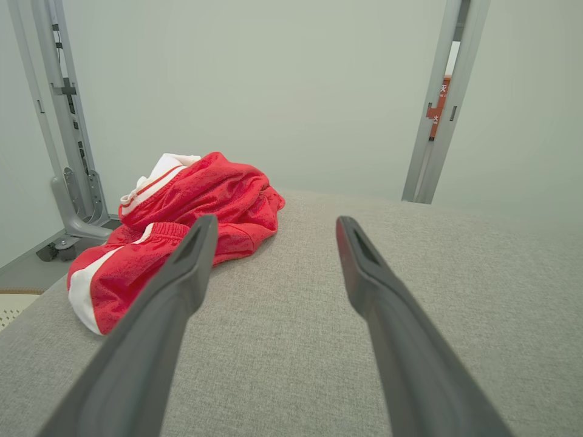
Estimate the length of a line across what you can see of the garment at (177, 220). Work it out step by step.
Physical size: about 25.0 cm
Edges: (68, 281), (263, 173)
Apparent size = sqrt((263 - 68)^2 + (281 - 173)^2) = 223 px
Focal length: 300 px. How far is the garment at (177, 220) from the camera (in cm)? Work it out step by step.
Distance = focal length * physical size / apparent size = 300 * 25.0 / 223 = 33.6 cm
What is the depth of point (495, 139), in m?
0.714
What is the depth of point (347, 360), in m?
0.239
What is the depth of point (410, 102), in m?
0.727
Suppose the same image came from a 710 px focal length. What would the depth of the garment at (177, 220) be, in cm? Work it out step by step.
Distance = focal length * physical size / apparent size = 710 * 25.0 / 223 = 79.6 cm
